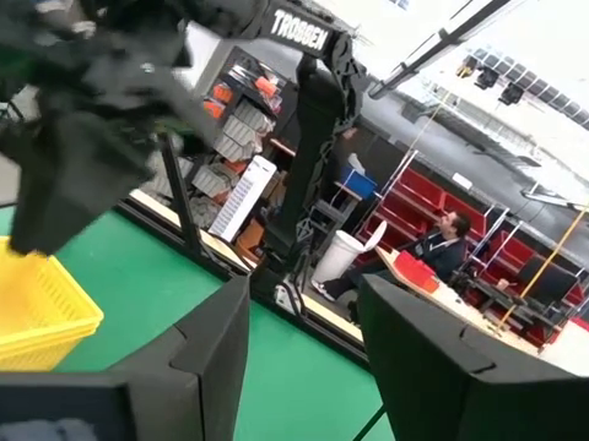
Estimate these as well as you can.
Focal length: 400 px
The camera sees pixel column 231, row 103 at a depth of 247.8 centimetres.
The camera depth at pixel column 349, row 44 is 47.1 centimetres.
The camera depth at pixel column 373, row 387 is 66.0 centimetres.
